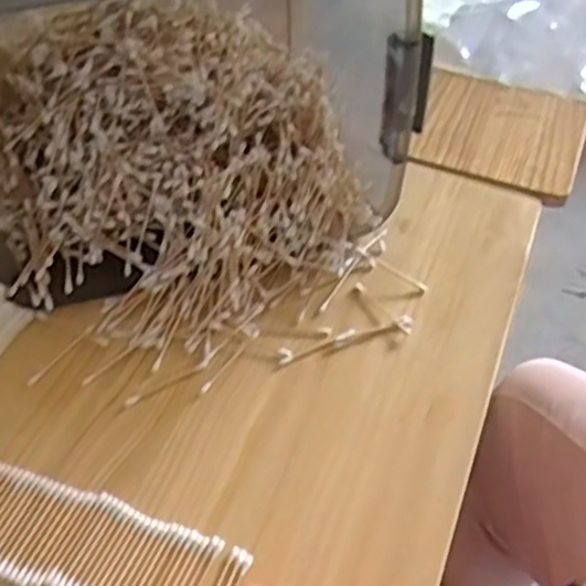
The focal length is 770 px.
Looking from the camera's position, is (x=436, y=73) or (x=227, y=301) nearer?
(x=227, y=301)

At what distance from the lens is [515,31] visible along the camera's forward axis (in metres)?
0.962

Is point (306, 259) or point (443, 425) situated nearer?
point (443, 425)

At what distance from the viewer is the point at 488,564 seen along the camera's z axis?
750 mm

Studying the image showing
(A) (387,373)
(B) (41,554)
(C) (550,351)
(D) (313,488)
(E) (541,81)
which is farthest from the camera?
(C) (550,351)

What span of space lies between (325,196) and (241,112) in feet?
0.349

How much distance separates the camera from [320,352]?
2.049 feet

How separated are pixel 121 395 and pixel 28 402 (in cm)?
7.1

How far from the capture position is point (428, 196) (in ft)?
2.500

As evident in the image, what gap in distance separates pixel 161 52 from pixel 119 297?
7.87 inches

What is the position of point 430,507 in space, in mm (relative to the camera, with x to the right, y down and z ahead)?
(100, 155, 544)

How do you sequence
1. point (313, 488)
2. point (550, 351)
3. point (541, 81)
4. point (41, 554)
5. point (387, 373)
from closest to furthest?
point (41, 554) < point (313, 488) < point (387, 373) < point (541, 81) < point (550, 351)

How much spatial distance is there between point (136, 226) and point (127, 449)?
0.653 ft

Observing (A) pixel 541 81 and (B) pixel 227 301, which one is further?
(A) pixel 541 81

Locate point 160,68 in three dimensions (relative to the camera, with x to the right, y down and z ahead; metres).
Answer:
(-0.107, -0.180, 0.636)

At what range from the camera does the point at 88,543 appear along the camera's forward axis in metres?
0.508

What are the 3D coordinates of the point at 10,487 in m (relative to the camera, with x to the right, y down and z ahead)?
(-0.199, 0.137, 0.535)

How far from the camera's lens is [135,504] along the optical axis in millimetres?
541

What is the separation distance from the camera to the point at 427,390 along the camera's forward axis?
60.8cm

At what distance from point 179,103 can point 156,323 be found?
194mm

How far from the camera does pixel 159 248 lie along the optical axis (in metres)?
0.666

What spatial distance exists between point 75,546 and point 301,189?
35.8cm

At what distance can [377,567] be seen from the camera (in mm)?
517
